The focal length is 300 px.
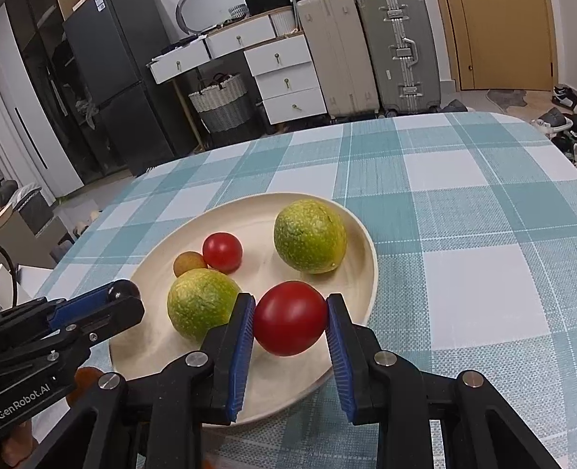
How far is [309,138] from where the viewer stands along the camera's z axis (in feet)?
1.341

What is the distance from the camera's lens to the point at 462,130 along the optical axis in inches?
12.37

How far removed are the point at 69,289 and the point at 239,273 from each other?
0.268 metres

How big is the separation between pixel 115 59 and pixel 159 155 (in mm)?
793

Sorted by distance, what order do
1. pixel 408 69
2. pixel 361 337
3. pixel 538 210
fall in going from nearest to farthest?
pixel 361 337 → pixel 538 210 → pixel 408 69

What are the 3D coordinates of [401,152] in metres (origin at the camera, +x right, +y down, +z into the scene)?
(0.129, -0.093, 0.309)

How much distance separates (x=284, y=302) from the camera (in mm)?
114

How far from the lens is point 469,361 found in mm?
127

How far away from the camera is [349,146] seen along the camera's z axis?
1.173 ft

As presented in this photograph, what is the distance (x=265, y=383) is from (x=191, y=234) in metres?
0.166

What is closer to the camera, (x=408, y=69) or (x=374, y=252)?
(x=374, y=252)

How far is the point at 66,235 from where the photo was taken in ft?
4.656

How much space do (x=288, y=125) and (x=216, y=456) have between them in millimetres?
1772

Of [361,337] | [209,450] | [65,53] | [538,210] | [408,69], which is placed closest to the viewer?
[361,337]

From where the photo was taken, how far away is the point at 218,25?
1452 millimetres

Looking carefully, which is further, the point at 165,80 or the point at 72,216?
the point at 72,216

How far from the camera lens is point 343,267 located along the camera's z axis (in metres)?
0.199

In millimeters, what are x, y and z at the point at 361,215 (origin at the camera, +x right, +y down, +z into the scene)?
(63, -16, 248)

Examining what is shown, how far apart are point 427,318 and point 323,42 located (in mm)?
1542

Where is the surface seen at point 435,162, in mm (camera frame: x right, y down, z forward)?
(155, -75, 276)

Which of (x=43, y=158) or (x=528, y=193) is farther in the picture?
(x=43, y=158)

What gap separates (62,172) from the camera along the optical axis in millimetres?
2368

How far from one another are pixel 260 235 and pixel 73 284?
0.282 meters
